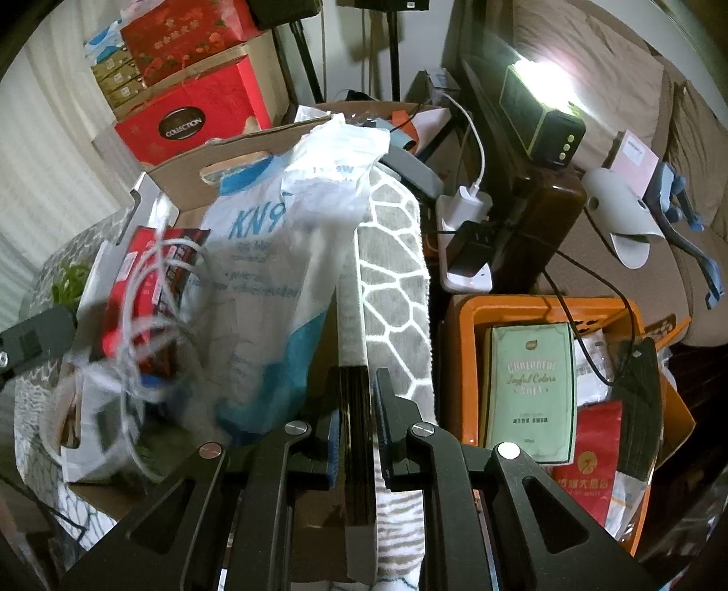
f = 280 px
Q1. how far behind the orange crate at (546, 309), depth-wise, is the power strip at (478, 282), in m?
A1. 0.130

Q2. Tell me the distance from the viewpoint to the spot at (390, 527). Answer in m.
A2. 0.110

Q3. Estimate the camera's range to the spot at (404, 390). Answer in m.
A3. 0.150

Q4. Distance of the spot at (280, 120) from the lens, in m?
A4. 0.599

Q5. camera to the spot at (323, 108) distance pls
Answer in m.
A5. 0.508

Q6. What distance separates the spot at (228, 140) from the camera, in m?
A6. 0.170

Q7. I want to know how far the spot at (420, 392) is from the camera. Answer in m.
A7. 0.153

Q8. Find the distance between the power strip at (478, 282) and the spot at (280, 120). Answer in m.
A8. 0.626

